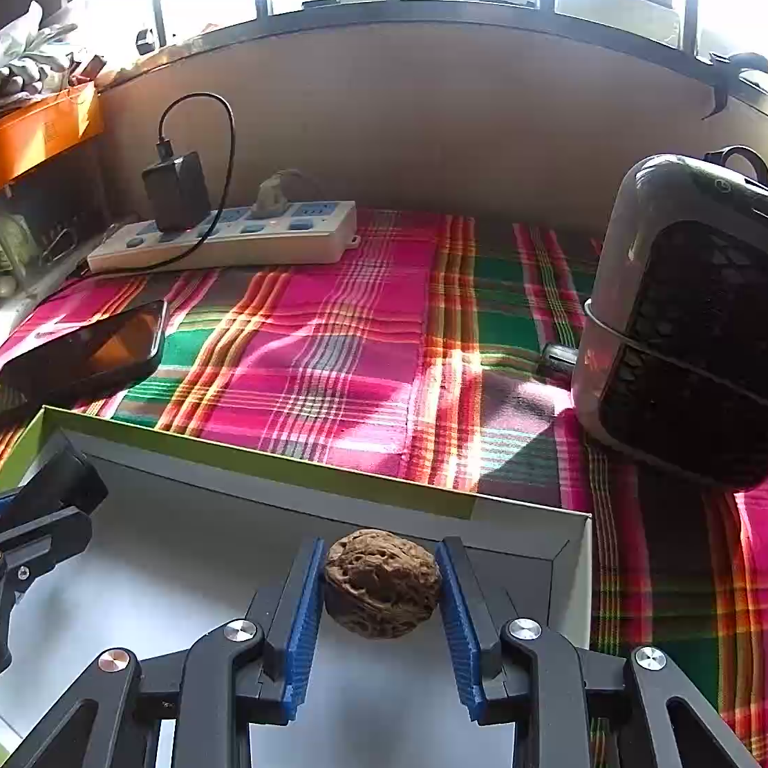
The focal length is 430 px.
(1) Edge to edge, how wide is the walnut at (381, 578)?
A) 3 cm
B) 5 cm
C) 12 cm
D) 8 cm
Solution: A
